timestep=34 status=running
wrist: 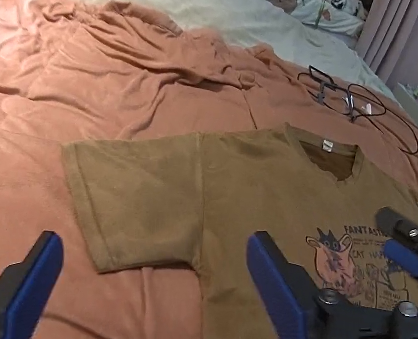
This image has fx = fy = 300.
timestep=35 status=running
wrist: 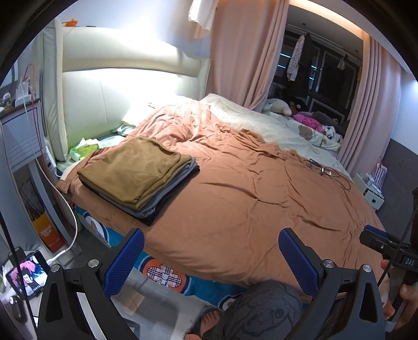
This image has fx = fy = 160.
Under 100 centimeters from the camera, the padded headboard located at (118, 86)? Yes
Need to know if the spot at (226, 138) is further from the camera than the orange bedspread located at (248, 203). Yes
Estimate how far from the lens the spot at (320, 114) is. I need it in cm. 157.3
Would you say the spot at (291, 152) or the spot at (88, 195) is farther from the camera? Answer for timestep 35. spot at (291, 152)
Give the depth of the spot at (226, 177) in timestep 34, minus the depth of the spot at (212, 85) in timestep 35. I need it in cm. -125.3
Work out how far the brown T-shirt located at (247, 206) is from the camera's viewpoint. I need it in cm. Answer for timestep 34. 37.8
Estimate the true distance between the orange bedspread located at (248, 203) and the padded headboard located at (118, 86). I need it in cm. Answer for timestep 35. 88.0
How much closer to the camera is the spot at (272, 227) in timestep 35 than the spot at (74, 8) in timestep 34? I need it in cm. 15.1
